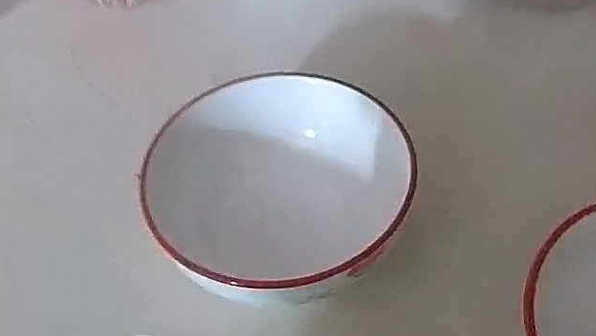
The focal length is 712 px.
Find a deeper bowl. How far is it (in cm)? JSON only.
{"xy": [282, 178], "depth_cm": 25.8}
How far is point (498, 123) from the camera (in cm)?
29.1
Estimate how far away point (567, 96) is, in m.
0.301
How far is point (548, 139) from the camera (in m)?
0.285
